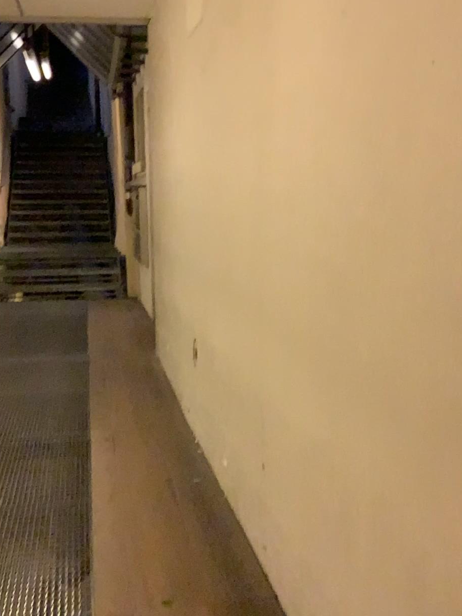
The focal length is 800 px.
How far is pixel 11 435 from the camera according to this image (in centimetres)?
453

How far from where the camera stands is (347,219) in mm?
1813

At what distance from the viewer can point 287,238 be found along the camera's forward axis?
90.2 inches

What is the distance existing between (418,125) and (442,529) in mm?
710

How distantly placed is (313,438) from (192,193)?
2116mm

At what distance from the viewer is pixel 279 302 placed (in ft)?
7.79

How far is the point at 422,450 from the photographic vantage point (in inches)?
57.4

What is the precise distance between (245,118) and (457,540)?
6.03 feet

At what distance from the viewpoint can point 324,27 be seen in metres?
1.91

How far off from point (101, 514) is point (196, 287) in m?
1.15

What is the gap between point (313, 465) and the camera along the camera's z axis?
2.10 meters

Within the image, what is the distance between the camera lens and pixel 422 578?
1477 millimetres

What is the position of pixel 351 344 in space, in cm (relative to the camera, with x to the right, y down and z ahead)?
(27, 8, 181)

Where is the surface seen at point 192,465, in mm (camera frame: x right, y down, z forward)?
(-189, 777, 3980)

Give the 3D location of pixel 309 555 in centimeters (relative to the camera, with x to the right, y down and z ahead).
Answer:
(21, 67, 216)

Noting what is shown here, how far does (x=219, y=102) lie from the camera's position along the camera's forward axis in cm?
329

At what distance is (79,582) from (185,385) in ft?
5.95
